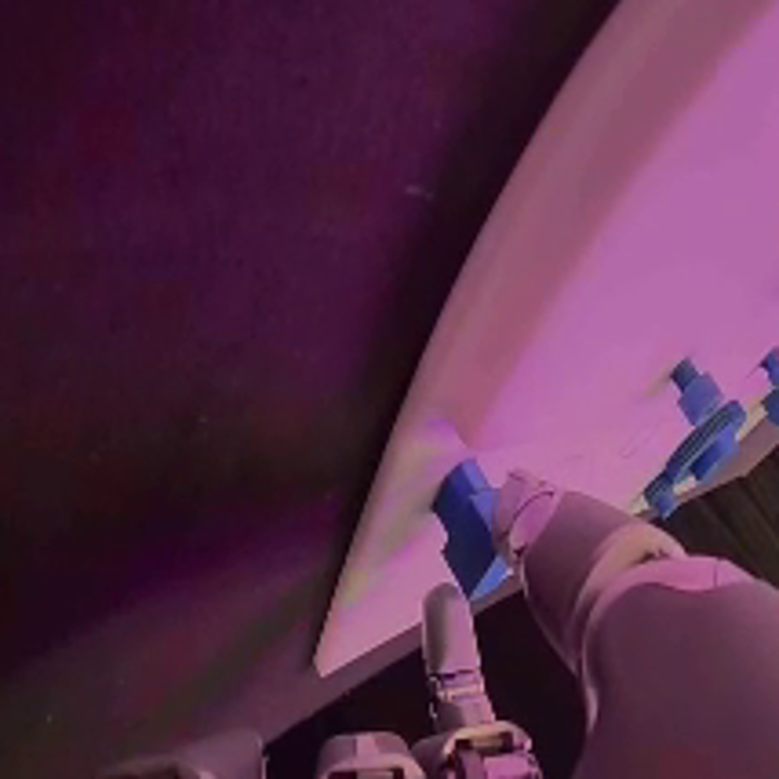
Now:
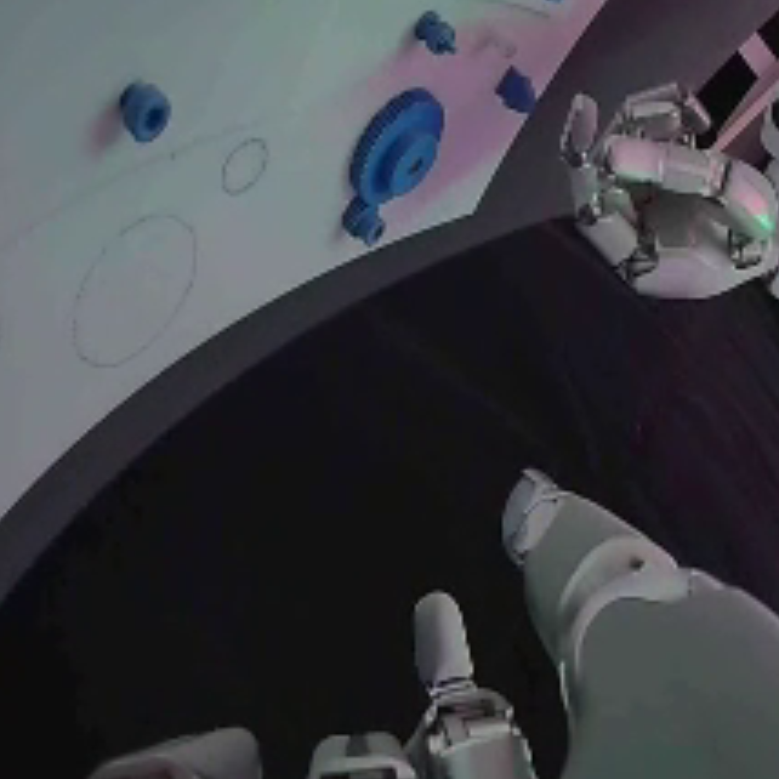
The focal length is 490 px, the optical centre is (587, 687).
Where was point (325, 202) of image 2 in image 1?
[644, 475]
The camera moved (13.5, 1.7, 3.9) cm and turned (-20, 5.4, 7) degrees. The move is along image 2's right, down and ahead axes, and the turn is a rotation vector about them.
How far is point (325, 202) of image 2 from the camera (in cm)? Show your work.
Same point in image 1: (644, 475)
Lens distortion: too large to triangulate
Estimated depth ≈ 19.6 cm
